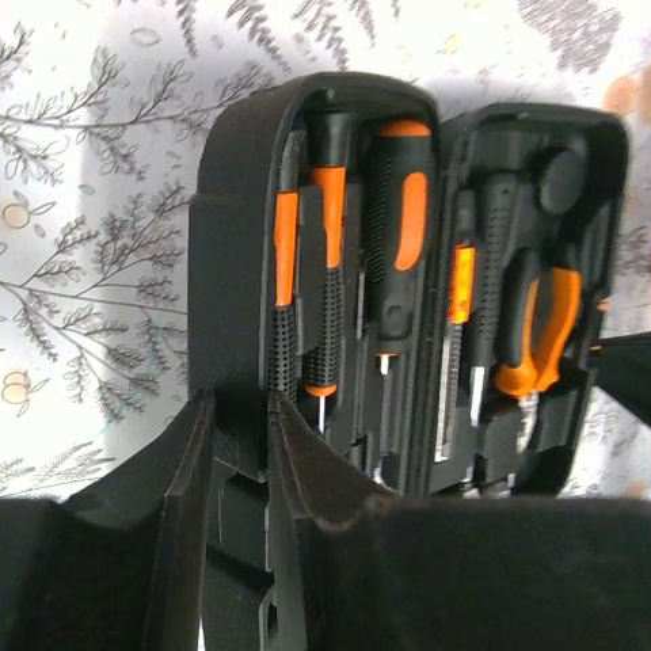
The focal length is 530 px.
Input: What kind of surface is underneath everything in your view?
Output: A white surface with a botanical print
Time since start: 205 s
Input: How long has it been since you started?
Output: It has been 205 seconds since I started.
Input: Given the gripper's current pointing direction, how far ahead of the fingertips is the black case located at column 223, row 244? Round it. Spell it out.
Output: three centimetres
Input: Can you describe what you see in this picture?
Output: An open black case holding orange and black hand tools, including pliers and screwdrivers, sits on a white surface printed with leafy branches, with dark gripper fingers in front of it.
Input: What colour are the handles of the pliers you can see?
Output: Orange and black
